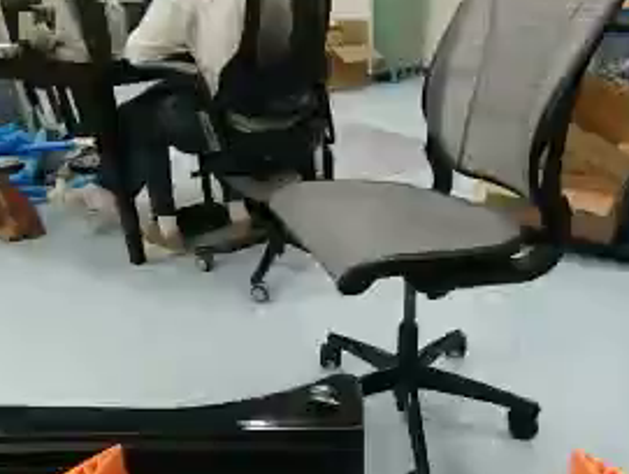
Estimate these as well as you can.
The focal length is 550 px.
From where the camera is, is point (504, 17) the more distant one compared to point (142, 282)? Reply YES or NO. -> NO
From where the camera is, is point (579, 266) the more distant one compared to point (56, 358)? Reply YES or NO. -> YES
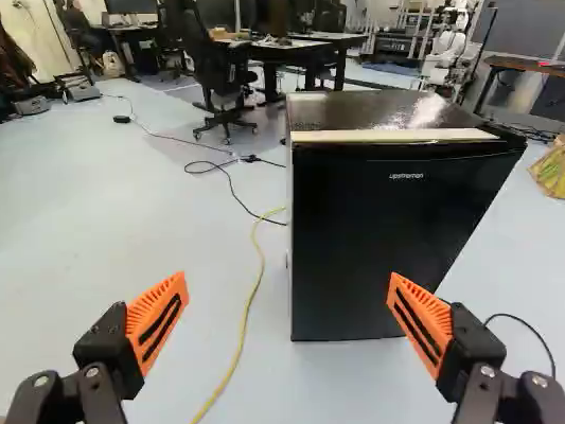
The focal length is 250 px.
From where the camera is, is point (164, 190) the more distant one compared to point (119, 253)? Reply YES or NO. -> YES
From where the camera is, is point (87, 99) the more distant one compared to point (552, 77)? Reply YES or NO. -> YES
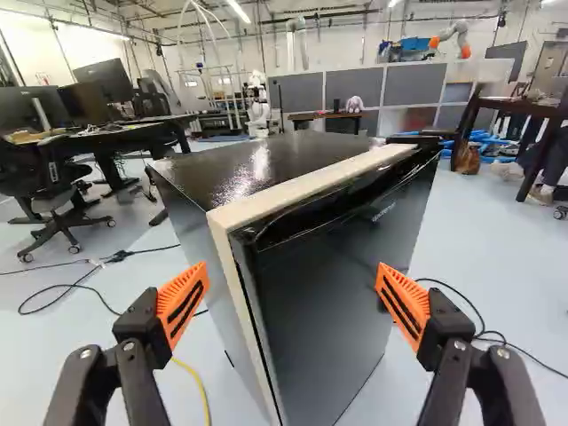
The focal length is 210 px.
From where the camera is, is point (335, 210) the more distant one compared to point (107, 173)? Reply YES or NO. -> NO
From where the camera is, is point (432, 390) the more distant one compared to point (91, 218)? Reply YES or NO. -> NO
